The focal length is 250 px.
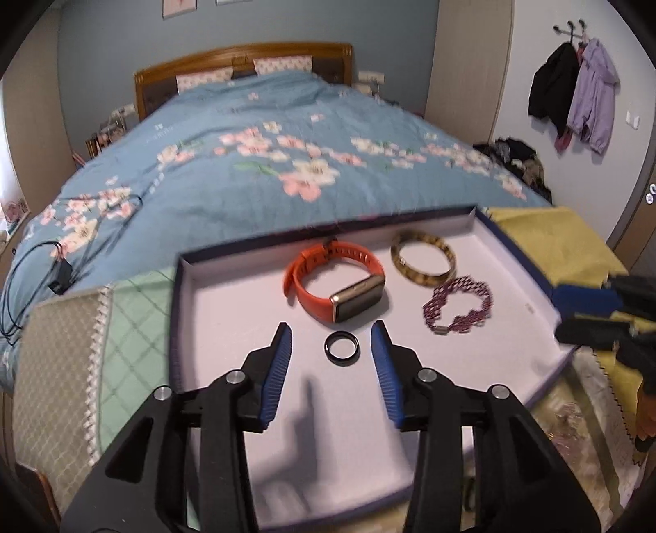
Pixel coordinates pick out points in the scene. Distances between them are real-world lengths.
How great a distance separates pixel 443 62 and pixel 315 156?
7.546ft

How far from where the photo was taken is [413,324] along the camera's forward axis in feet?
0.568

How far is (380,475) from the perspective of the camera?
101 millimetres

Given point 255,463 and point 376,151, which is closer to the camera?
point 255,463

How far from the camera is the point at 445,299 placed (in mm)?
189

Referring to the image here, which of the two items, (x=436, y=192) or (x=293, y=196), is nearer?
(x=293, y=196)

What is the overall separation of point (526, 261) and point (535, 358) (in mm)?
97

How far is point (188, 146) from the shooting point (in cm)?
55.1

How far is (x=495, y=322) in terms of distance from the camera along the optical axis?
17.5 cm

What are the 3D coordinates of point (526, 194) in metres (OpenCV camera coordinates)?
(0.597, -0.211, 0.577)

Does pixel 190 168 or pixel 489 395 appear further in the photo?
pixel 190 168

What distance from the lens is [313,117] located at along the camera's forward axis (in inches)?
36.11

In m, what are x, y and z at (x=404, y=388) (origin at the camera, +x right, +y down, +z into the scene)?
(0.024, 0.040, 0.073)

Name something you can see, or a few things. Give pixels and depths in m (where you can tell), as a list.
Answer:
- tray (230, 295): 0.181 m
- ring (342, 347)
- amber bangle (423, 258)
- bed (286, 135): 0.661 m
- beaded bracelet (457, 303)
- orange watch (340, 284)

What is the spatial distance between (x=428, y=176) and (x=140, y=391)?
0.634 m

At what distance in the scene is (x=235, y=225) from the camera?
1.164 feet

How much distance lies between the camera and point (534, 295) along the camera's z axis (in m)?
0.188

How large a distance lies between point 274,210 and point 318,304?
0.255 meters
